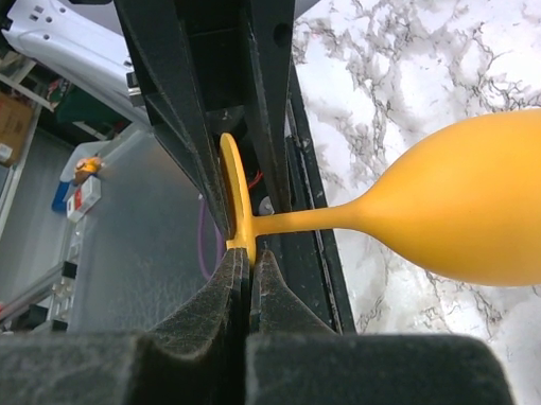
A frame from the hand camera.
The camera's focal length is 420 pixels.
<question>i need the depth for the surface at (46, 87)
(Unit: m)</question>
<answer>roughly 2.481 meters</answer>
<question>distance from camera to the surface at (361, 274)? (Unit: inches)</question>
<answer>roughly 15.7 inches</answer>
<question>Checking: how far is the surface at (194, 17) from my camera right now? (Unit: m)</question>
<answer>roughly 0.176 meters</answer>
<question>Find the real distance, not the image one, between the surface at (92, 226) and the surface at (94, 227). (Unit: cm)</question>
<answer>roughly 1.3 centimeters</answer>
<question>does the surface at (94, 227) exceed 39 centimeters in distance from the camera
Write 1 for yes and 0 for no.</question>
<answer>1</answer>
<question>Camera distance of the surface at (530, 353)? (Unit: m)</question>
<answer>roughly 0.286 meters</answer>
